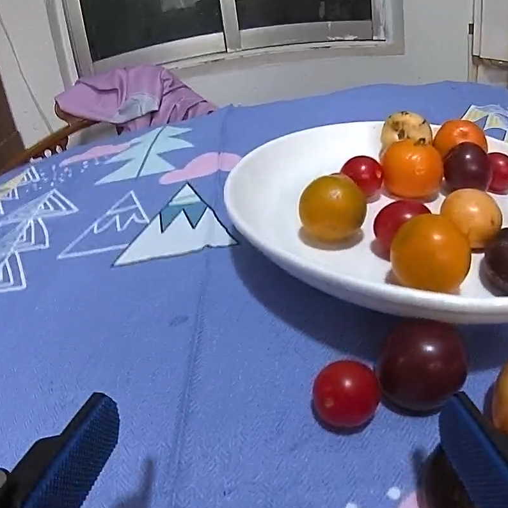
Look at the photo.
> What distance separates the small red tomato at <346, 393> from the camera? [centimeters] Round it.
Somewhere near 14 cm.
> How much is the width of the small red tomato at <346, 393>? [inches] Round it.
Around 1 in, I'd say.
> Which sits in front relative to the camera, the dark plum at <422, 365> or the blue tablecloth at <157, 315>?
The dark plum.
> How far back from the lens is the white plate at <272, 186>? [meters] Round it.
0.27 m.
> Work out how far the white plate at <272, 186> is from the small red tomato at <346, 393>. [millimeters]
171 mm
